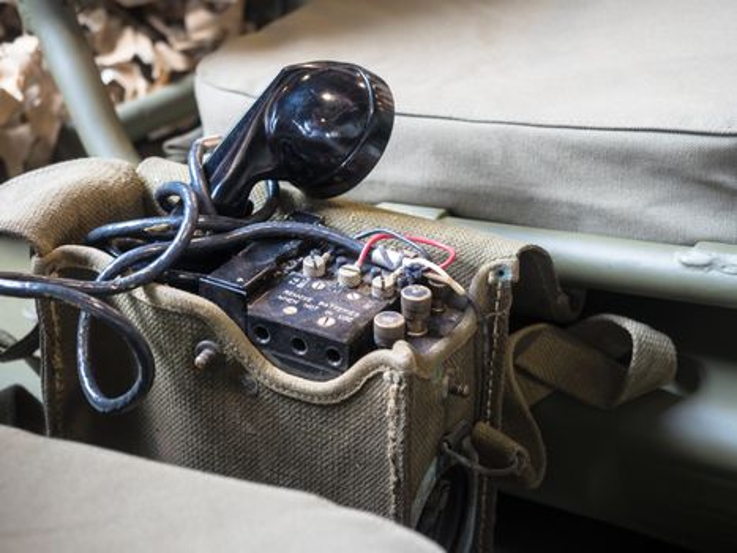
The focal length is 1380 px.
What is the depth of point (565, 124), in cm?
75.7
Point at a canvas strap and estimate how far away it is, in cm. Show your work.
Location: (573, 373)
Edge pixels: (475, 447), (649, 327)
Apparent size = √((649 − 475)² + (447 − 327)²) = 211 px
Real size ≈ 11.5 cm
Distance = focal length × real size / apparent size = 1380 × 11.5 / 211 = 75.2 cm
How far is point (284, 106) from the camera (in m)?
0.681
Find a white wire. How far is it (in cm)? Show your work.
Location: (436, 274)
Edge pixels: (404, 258), (464, 291)
Apparent size = √((464 − 404)² + (291 − 258)²) = 68 px
Real size ≈ 3.2 cm
Distance = focal length × real size / apparent size = 1380 × 3.2 / 68 = 64.9 cm
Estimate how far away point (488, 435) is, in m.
0.681
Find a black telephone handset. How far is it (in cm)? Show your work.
Location: (305, 135)
Edge pixels: (210, 184), (389, 90)
Apparent size = √((389 − 210)² + (184 − 90)²) = 202 px
Real size ≈ 9.9 cm
Distance = focal length × real size / apparent size = 1380 × 9.9 / 202 = 67.6 cm
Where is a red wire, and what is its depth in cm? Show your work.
Location: (409, 237)
Edge pixels: (363, 245), (455, 250)
Apparent size = √((455 − 363)² + (250 − 245)²) = 92 px
Real size ≈ 4.5 cm
Distance = focal length × real size / apparent size = 1380 × 4.5 / 92 = 67.5 cm
